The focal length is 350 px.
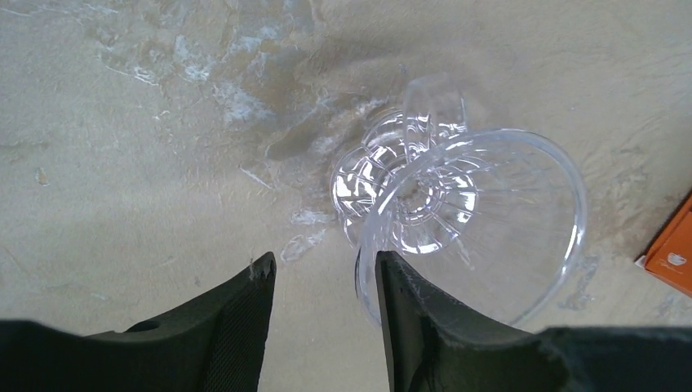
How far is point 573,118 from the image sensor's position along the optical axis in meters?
0.229

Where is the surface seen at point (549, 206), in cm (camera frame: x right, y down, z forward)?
(14.4, 0.5, 25.3)

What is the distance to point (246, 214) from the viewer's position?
0.665ft

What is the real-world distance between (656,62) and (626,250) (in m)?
0.149

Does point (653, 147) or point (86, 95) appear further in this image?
point (653, 147)

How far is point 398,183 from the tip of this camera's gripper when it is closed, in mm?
83

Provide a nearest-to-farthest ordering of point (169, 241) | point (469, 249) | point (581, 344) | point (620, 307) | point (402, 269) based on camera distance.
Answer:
1. point (581, 344)
2. point (402, 269)
3. point (169, 241)
4. point (469, 249)
5. point (620, 307)

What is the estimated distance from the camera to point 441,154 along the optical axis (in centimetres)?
21.5

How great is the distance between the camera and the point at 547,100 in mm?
220

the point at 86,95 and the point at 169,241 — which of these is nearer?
the point at 86,95

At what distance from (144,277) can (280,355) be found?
0.106 metres

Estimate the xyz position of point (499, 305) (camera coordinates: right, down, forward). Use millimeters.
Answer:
(117, 84, 275)

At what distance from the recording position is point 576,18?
0.204 meters

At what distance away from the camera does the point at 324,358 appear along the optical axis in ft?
0.848

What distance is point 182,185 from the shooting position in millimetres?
189

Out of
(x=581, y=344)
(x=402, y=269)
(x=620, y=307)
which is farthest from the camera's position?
(x=620, y=307)

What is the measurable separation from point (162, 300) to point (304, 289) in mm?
86

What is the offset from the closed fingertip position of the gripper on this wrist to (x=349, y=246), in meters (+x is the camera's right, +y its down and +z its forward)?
(0.007, 0.005, 0.078)

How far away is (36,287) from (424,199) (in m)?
0.228

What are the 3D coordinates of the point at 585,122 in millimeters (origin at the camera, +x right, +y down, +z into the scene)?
(157, -51, 233)

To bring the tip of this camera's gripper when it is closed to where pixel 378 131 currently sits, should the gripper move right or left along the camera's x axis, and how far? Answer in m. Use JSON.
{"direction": "right", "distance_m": 0.023}

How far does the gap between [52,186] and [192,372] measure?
16.6 cm

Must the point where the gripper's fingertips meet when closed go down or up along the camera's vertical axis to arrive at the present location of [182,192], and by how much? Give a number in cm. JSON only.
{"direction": "up", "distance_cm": 2.9}

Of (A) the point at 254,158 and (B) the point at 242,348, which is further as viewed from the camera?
(A) the point at 254,158

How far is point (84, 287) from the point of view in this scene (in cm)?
19.7

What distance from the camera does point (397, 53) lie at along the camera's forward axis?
0.188 m

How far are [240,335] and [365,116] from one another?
0.450 ft
